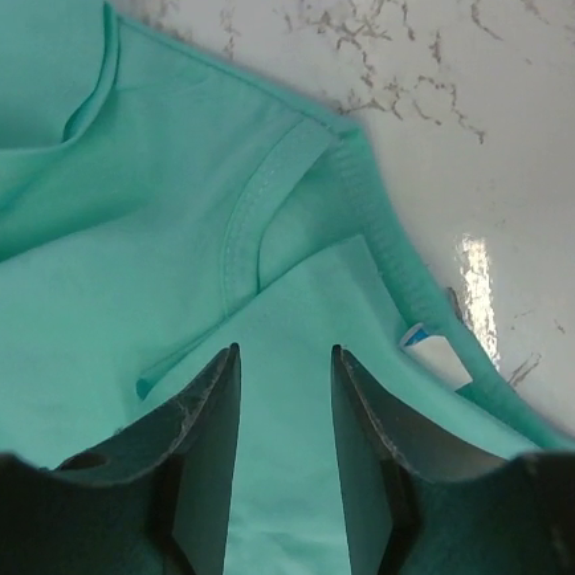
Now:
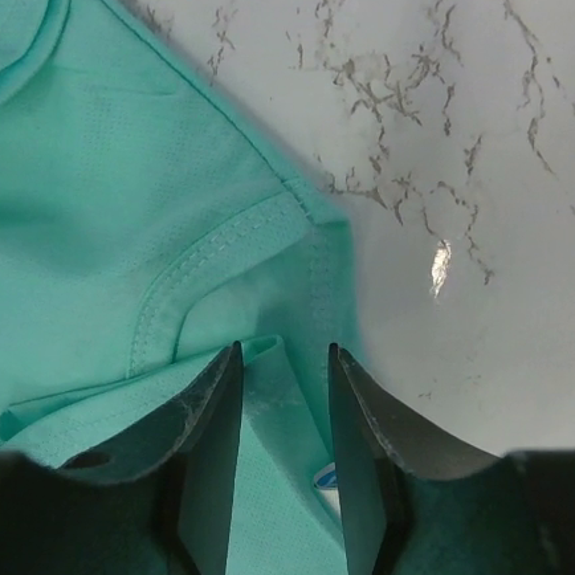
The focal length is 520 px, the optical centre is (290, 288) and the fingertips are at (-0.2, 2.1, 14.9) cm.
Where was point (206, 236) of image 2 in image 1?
[258, 168]
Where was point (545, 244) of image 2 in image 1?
[516, 96]
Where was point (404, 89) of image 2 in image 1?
[370, 18]
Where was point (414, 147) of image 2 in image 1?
[391, 58]
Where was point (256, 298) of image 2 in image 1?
[308, 213]
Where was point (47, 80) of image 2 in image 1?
[115, 100]
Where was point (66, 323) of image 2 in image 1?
[174, 282]
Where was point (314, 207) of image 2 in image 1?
[331, 122]
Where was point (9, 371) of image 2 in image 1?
[136, 341]
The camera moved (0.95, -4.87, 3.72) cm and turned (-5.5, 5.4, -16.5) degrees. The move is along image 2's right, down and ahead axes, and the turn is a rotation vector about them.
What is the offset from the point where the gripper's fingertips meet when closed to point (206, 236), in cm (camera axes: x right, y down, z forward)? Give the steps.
Same point in image 1: (258, 168)
Lens distortion: small
With the camera's turn undone = (258, 168) rotated by (5.5, -5.4, 16.5) degrees = (252, 102)
Parallax in y = 102 - 236 = -134 px
Pixels from centre = 102 - 288 = -186 px
Depth = (focal length * move down - pixels from centre * move ahead) / parallax = (520 * (-4.87) - (-186) * 3.72) / (-134) = (-2532.4 - (-691.92)) / (-134) = -1840.48 / (-134) = 13.7 cm
Right of the camera = (x - centre x) * depth / focal length = (206 - 290) * 13.7 / 520 = -2.2 cm
Down from the camera = (y - centre y) * depth / focal length = (236 - 288) * 13.7 / 520 = -1.4 cm
Offset = (right, down, depth) - fingertips = (-2.2, -1.4, 13.7) - (-0.2, 2.1, 14.9) = (-2.0, -3.5, -1.2) cm
Would the fingertips close on that exact spot? no
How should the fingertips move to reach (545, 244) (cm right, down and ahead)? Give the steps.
Same point in image 1: (516, 96)
Lens distortion: small
With the camera's turn undone = (516, 96) rotated by (5.5, -5.4, 16.5) degrees = (518, 113)
Parallax in y = 113 - 244 = -131 px
Pixels from centre = 113 - 288 = -175 px
Depth = (focal length * move down - pixels from centre * move ahead) / parallax = (520 * (-4.87) - (-175) * 3.72) / (-131) = (-2532.4 - (-651)) / (-131) = -1881.4 / (-131) = 14.4 cm
Right of the camera = (x - centre x) * depth / focal length = (545 - 290) * 14.4 / 520 = 7.1 cm
Down from the camera = (y - centre y) * depth / focal length = (244 - 288) * 14.4 / 520 = -1.2 cm
Offset = (right, down, depth) - fingertips = (7.1, -1.2, 14.4) - (-0.2, 2.1, 14.9) = (7.3, -3.3, -0.5) cm
Would the fingertips close on that exact spot? no
